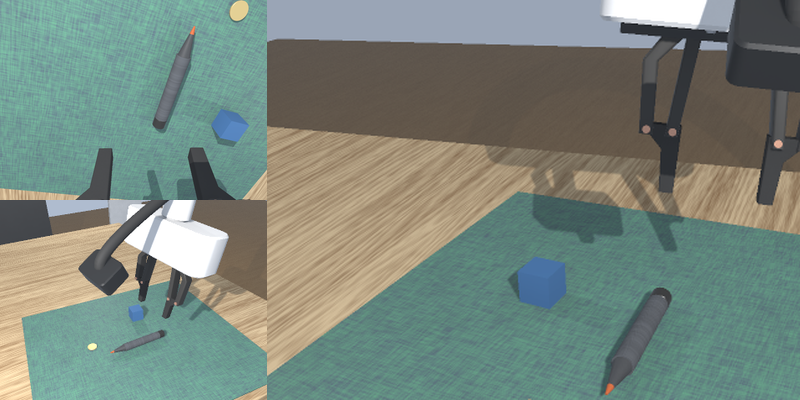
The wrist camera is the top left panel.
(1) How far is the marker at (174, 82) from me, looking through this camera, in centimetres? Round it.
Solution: 23 cm
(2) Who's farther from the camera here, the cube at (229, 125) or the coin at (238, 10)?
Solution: the cube
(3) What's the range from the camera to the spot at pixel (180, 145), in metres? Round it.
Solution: 0.30 m
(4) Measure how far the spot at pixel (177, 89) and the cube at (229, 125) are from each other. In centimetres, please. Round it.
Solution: 8 cm
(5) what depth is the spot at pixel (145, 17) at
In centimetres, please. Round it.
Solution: 21 cm
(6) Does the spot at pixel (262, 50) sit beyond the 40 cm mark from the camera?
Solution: nope
